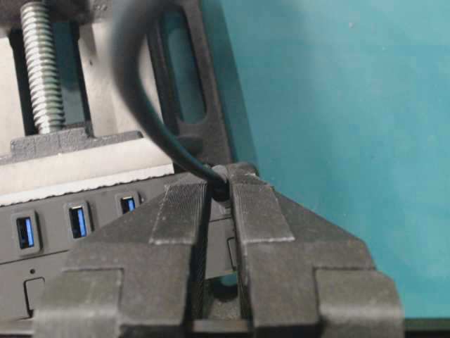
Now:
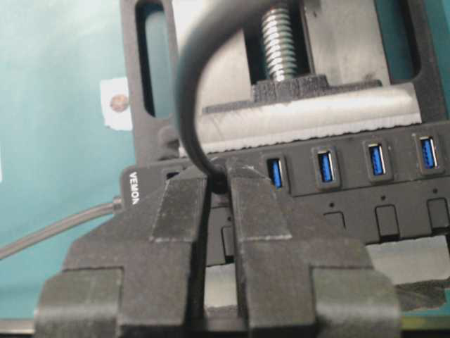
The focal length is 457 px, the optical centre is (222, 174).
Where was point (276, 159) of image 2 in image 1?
[28, 217]
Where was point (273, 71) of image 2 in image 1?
[39, 123]
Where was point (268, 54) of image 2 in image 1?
[33, 105]
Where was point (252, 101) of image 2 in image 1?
[10, 157]
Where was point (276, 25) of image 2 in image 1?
[42, 77]
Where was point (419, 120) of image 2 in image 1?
[172, 171]
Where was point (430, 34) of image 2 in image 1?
[215, 80]
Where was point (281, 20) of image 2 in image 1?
[46, 72]
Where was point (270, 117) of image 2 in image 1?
[23, 173]
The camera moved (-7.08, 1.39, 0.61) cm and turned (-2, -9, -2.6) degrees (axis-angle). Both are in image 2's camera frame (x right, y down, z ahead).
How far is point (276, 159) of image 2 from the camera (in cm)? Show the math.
Same point in image 1: (28, 217)
Lens distortion: small
Corrected for the turn = (28, 217) rotated by (2, 9, 2.6) degrees = (107, 192)
Parallax in x = 107 - 276 = -169 px
Pixels from centre = 107 - 222 = -115 px
Depth = (focal length × move right - pixels from centre × move ahead) / parallax = (457 × (-7.08) - (-115) × 0.61) / (-169) = (-3235.56 - (-70.15)) / (-169) = -3165.41 / (-169) = 18.7 cm
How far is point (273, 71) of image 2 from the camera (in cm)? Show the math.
Same point in image 1: (39, 123)
Lens distortion: small
Corrected for the turn = (39, 123) rotated by (2, 9, 2.6) degrees = (120, 103)
Parallax in x = 120 - 273 = -153 px
Pixels from centre = 120 - 222 = -102 px
Depth = (focal length × move right - pixels from centre × move ahead) / parallax = (457 × (-7.08) - (-102) × 0.61) / (-153) = (-3235.56 - (-62.22)) / (-153) = -3173.34 / (-153) = 20.7 cm
